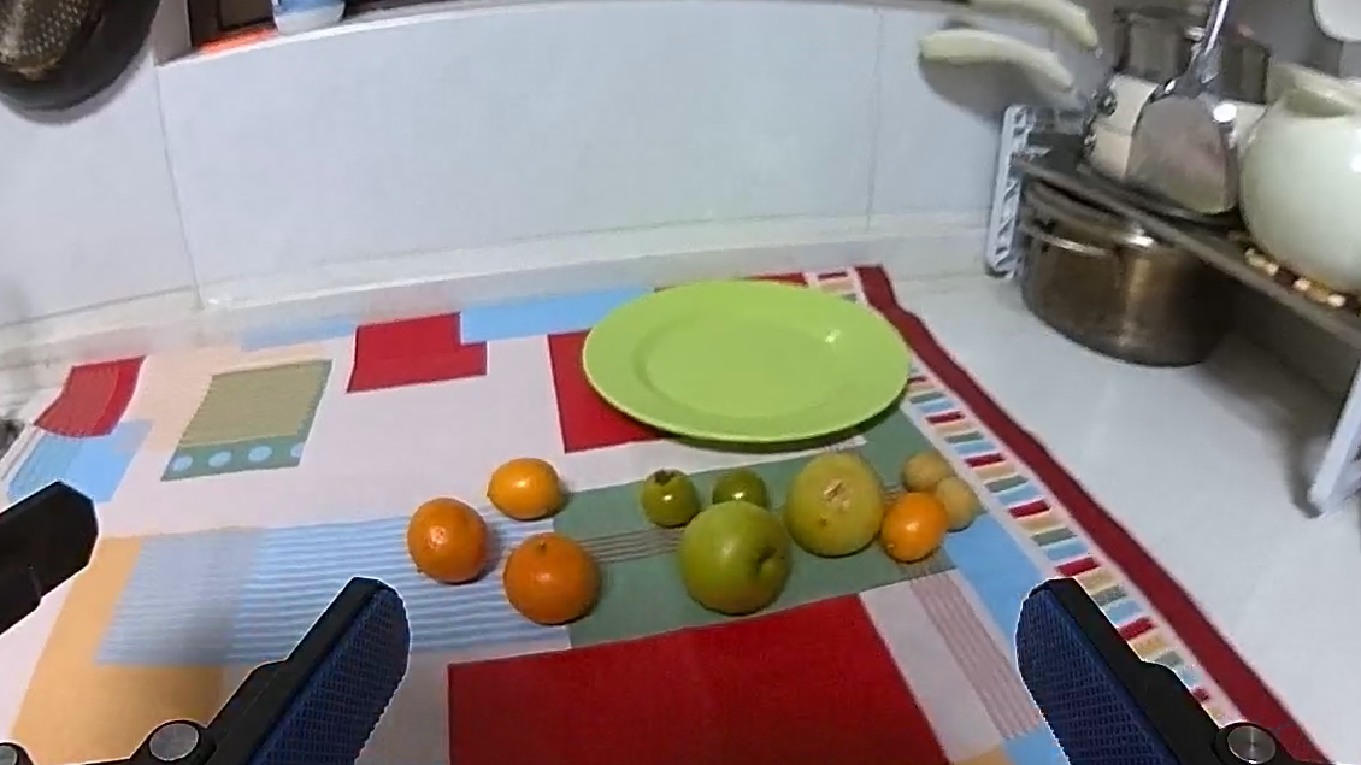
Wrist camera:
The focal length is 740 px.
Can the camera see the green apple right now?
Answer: yes
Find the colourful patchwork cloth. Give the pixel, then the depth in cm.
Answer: (693, 725), 26.8 centimeters
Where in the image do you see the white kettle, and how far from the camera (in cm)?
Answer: (1335, 195), 31.2 centimeters
